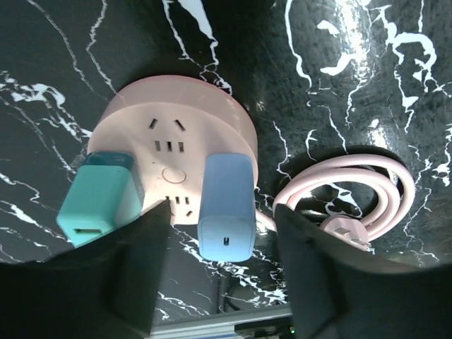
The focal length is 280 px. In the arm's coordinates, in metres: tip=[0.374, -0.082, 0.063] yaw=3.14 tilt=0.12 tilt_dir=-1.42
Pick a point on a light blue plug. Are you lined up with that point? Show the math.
Light blue plug: at (227, 225)
Spot straight below the gripper: (223, 207)
Gap right in the picture ≈ 0.002 m
Gap up in the picture ≈ 0.010 m (as if seen from straight overhead; perspective puts the point's pixel below the landing spot)
Picture right, in the arm's axes = (cos(yaw), sin(yaw)) = (cos(3.14), sin(3.14)) = (-1.000, 0.002)
Picture up, in the arm's axes = (-sin(yaw), cos(yaw)) = (-0.002, -1.000)
Move = gap right × picture right + gap up × picture up = 0.002 × (-1.000, 0.002) + 0.010 × (-0.002, -1.000) = (-0.002, -0.010) m
Goal = tip + move = (0.374, -0.082) + (-0.002, -0.010) = (0.372, -0.092) m
Length of the move = √((-0.002)² + (-0.010)²) = 0.010 m
Lined up (within 0.02 m)? 0.010 < 0.02, so yes
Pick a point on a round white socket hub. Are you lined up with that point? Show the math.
Round white socket hub: at (170, 120)
Spot straight below the gripper: (223, 207)
Gap right in the picture ≈ -0.027 m
Gap up in the picture ≈ 0.041 m
Picture right, in the arm's axes = (cos(yaw), sin(yaw)) = (cos(3.14), sin(3.14)) = (-1.000, 0.002)
Picture up, in the arm's axes = (-sin(yaw), cos(yaw)) = (-0.002, -1.000)
Move = gap right × picture right + gap up × picture up = -0.027 × (-1.000, 0.002) + 0.041 × (-0.002, -1.000) = (0.027, -0.041) m
Goal = tip + move = (0.374, -0.082) + (0.027, -0.041) = (0.401, -0.123) m
Length of the move = √(0.027² + (-0.041)²) = 0.049 m
Lined up (within 0.02 m)? 0.049 ≥ 0.02, so no
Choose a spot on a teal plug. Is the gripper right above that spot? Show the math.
Teal plug: at (104, 199)
Spot straight below the gripper: (223, 207)
Gap right in the picture ≈ -0.054 m
Gap up in the picture ≈ 0.020 m
Picture right, in the arm's axes = (cos(yaw), sin(yaw)) = (cos(3.14), sin(3.14)) = (-1.000, 0.002)
Picture up, in the arm's axes = (-sin(yaw), cos(yaw)) = (-0.002, -1.000)
Move = gap right × picture right + gap up × picture up = -0.054 × (-1.000, 0.002) + 0.020 × (-0.002, -1.000) = (0.054, -0.020) m
Goal = tip + move = (0.374, -0.082) + (0.054, -0.020) = (0.428, -0.102) m
Length of the move = √(0.054² + (-0.020)²) = 0.058 m
Lined up (within 0.02 m)? 0.058 ≥ 0.02, so no
